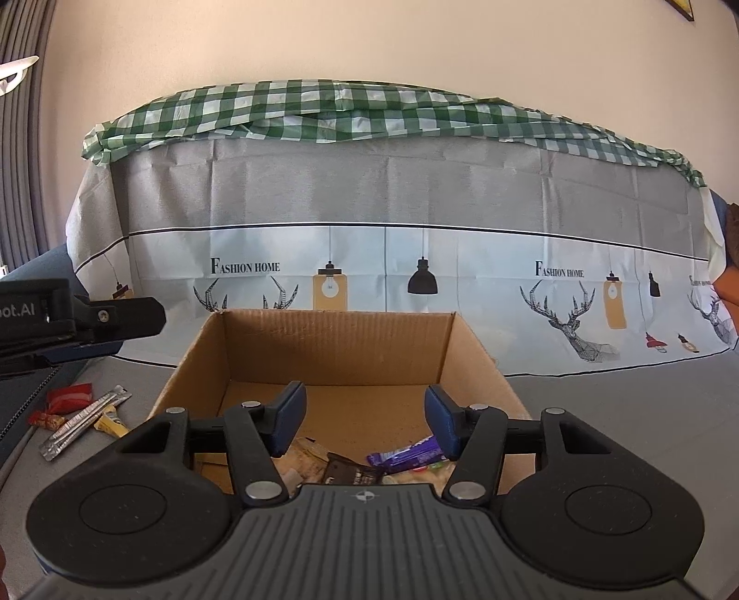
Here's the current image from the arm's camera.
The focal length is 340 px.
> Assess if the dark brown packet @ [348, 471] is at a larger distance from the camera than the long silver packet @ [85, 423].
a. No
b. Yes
a.
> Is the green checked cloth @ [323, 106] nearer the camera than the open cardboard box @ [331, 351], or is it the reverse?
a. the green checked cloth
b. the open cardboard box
b.
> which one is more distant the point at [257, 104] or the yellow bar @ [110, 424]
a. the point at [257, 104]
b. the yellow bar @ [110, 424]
a.
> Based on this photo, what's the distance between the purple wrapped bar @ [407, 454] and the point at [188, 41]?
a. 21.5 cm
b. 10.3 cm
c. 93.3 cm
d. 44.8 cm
c.
